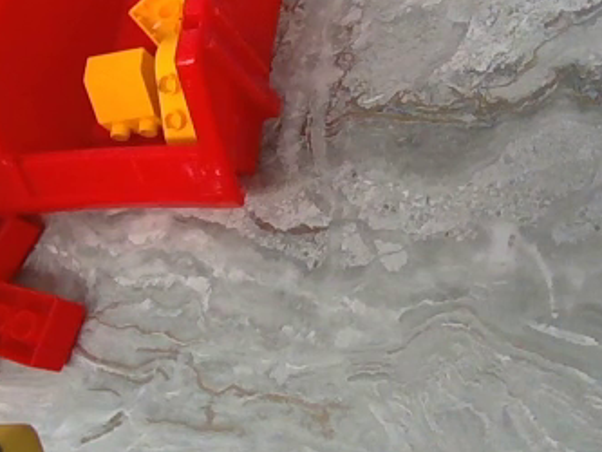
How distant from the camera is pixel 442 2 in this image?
1.069 feet

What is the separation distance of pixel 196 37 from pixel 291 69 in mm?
86

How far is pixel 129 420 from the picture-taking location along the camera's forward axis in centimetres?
32.3

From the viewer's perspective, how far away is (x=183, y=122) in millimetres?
319

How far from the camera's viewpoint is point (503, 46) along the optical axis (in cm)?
30.5

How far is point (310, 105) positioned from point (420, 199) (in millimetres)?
76

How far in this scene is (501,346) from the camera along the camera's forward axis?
0.266m

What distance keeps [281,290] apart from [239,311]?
0.021 meters

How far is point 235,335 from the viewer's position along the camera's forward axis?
0.315 metres

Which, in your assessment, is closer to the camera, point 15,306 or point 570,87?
point 570,87

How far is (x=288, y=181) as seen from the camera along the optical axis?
32.9cm

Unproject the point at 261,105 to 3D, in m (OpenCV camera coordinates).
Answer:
(-0.017, -0.054, 0.320)

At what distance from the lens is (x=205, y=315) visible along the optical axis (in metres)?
0.324

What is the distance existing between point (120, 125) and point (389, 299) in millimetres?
164

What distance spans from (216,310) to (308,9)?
0.156 meters

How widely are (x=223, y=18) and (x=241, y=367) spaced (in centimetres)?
14.5

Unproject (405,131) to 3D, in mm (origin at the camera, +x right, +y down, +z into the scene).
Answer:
(47, -43, 312)

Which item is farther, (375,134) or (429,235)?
(375,134)

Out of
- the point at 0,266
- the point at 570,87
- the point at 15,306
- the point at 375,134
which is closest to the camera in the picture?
the point at 570,87

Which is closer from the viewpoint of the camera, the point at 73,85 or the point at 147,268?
the point at 147,268

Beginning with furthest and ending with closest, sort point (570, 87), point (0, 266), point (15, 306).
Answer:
1. point (0, 266)
2. point (15, 306)
3. point (570, 87)

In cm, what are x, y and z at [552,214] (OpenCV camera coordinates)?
(10.0, -0.5, 27.3)

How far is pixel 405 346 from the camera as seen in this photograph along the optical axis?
0.282 m
